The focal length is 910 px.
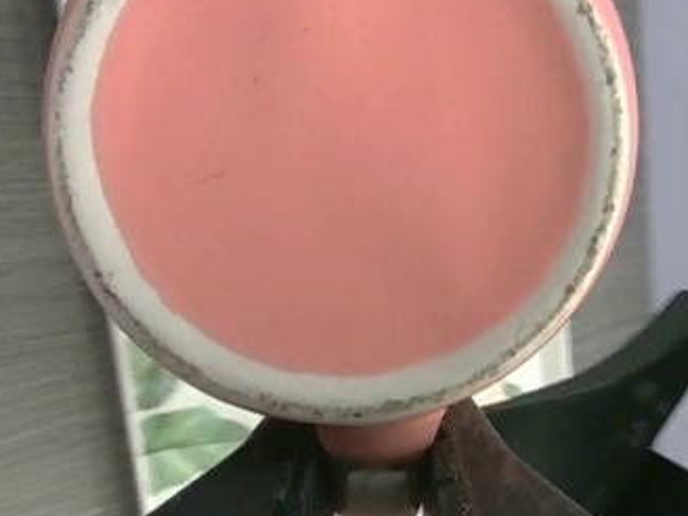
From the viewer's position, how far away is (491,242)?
0.09 m

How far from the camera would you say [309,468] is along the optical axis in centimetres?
10.8

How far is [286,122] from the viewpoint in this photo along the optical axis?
8.6 cm

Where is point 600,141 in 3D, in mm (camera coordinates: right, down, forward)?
(24, -11, 85)

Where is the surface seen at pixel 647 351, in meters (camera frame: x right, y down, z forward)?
(0.092, 0.028, 0.268)

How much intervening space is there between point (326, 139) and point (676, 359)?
211mm

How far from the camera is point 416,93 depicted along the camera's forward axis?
0.277ft

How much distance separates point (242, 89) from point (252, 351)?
0.085ft

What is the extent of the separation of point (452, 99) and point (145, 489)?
11.74 inches

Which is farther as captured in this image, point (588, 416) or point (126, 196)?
point (588, 416)

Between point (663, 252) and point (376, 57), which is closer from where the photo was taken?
point (376, 57)

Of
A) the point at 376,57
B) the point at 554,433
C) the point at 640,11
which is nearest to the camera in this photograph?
the point at 376,57

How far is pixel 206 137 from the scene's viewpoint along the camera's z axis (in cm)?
8.7

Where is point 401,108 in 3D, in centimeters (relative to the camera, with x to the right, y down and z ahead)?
(0.5, -1.4, 8.5)

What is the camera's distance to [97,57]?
0.09 m

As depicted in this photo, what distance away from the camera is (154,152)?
0.09 m

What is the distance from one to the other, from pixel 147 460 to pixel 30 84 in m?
0.14

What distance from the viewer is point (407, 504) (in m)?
0.12

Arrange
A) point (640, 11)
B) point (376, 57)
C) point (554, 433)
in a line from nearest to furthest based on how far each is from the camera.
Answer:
point (376, 57) → point (554, 433) → point (640, 11)

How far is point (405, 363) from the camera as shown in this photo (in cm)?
9.1

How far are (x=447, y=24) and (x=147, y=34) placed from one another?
2.8 cm

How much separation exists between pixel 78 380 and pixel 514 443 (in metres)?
0.17

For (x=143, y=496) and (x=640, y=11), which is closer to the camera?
(x=143, y=496)
